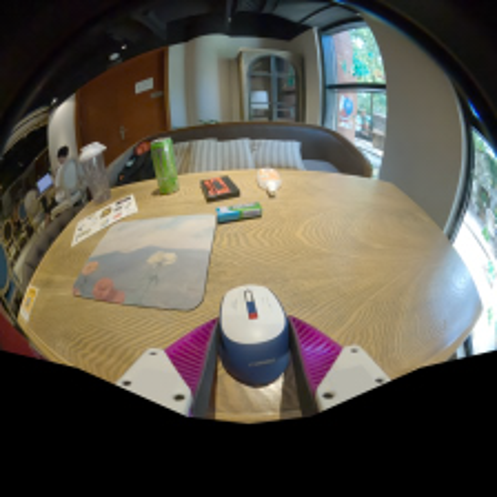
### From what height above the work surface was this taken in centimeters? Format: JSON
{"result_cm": 19.6}

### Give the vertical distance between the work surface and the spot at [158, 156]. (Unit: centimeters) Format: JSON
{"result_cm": 11.3}

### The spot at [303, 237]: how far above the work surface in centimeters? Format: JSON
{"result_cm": 0.0}

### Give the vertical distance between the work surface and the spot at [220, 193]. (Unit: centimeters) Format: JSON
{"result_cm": 1.6}

